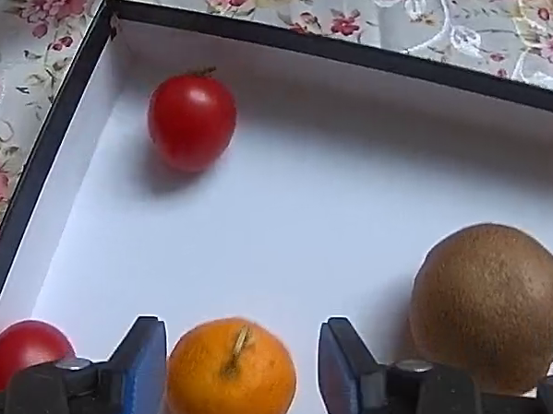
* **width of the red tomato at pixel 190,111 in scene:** 0.032 meters
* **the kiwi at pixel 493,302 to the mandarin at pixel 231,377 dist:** 0.083 meters
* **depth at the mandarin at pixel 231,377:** 0.204 meters
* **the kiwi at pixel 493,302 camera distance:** 0.196 meters
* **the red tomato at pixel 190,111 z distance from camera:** 0.245 meters
